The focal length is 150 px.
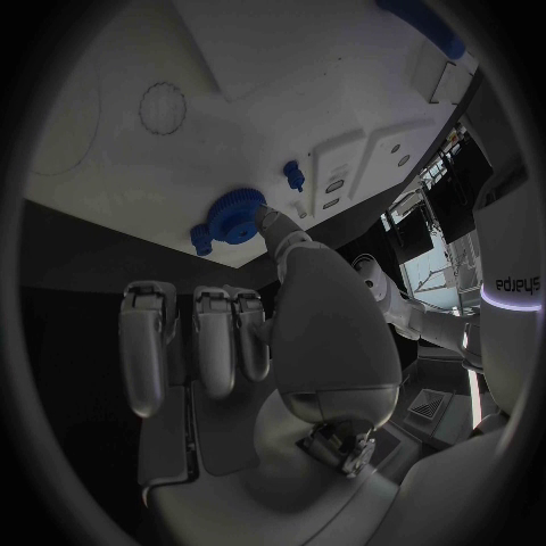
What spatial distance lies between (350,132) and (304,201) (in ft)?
0.289

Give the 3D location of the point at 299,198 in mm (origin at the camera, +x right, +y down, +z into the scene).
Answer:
(35, -70, 169)

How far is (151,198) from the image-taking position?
0.082m

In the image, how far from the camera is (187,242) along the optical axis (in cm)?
14.9

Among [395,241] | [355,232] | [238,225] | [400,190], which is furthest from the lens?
[395,241]

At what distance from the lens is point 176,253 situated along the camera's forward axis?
16.0cm

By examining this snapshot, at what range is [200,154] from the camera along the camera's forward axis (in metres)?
0.076

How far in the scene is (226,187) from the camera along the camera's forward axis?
11.1cm

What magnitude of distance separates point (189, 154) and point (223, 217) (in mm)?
55

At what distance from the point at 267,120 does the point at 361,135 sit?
0.087m

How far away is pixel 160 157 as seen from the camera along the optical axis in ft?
0.209

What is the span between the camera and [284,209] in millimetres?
179

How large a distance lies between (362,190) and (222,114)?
0.715 ft

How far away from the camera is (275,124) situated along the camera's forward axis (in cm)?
7.9

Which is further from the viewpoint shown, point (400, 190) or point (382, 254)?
point (382, 254)

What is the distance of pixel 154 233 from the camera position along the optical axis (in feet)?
0.364

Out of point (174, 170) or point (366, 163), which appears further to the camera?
point (366, 163)

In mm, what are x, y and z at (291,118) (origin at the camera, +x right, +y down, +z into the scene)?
(14, -79, 78)

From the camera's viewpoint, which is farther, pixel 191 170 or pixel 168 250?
pixel 168 250

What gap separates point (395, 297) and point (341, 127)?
40.6cm

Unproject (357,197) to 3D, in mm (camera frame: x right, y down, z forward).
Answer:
(145, -99, 216)

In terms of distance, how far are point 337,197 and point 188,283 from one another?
0.274m

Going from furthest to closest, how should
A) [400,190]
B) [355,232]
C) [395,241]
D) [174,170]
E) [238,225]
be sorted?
[395,241] → [355,232] → [400,190] → [238,225] → [174,170]
